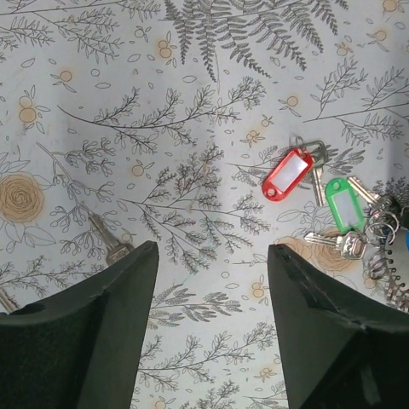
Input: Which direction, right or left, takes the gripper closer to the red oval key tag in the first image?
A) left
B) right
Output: B) right
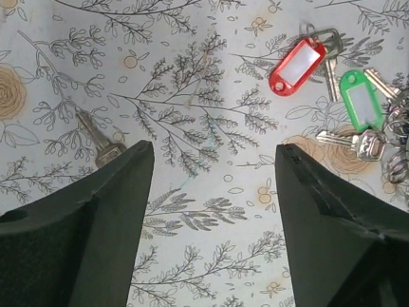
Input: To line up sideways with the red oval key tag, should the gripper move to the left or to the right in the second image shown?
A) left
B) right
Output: B) right
